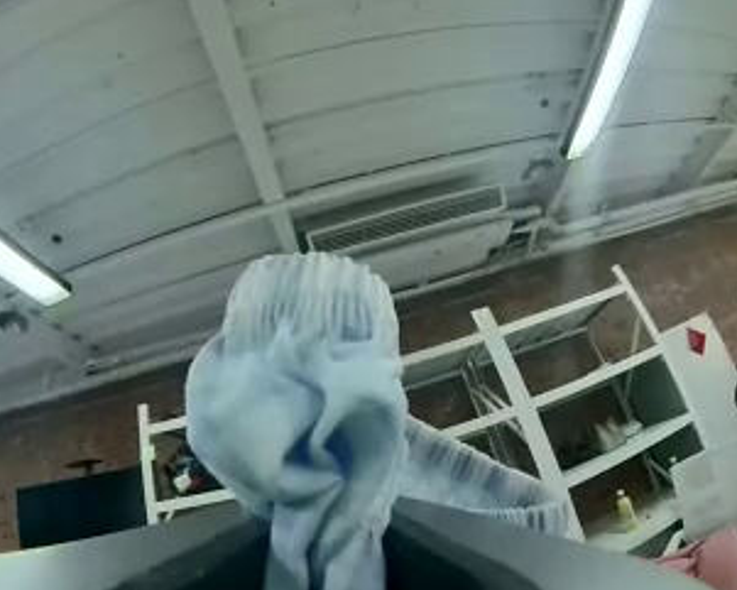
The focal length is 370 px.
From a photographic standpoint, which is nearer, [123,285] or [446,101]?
[446,101]

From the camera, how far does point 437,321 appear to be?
283.9 cm

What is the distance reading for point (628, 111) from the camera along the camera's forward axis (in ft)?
7.631

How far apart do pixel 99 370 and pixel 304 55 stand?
2.851 meters

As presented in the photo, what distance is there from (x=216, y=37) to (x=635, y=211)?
3.246 metres

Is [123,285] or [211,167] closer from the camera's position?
[211,167]

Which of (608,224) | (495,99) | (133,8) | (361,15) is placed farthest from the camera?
(608,224)

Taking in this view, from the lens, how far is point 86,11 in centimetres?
97.0

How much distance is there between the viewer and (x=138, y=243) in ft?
6.616

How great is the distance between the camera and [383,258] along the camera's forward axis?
2.440 metres

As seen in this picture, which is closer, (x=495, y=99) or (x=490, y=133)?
(x=495, y=99)

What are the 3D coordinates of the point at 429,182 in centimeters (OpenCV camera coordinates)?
(41.6, -75.8, 244.5)

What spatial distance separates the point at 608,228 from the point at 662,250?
2.639 feet

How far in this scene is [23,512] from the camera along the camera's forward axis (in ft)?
5.515

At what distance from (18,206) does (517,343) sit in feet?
10.631

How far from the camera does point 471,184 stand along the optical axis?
101.51 inches

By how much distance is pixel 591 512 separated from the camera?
6.832 ft

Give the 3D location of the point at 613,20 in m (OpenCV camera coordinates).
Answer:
(1.103, -1.216, 1.292)

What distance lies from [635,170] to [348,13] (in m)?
2.984

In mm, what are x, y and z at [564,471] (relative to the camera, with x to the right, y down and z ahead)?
(1137, 989, 1877)

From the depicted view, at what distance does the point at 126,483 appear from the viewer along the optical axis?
1832 mm

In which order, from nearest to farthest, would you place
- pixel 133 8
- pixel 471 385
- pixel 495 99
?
pixel 133 8 < pixel 495 99 < pixel 471 385

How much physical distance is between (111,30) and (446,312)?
2.677 m
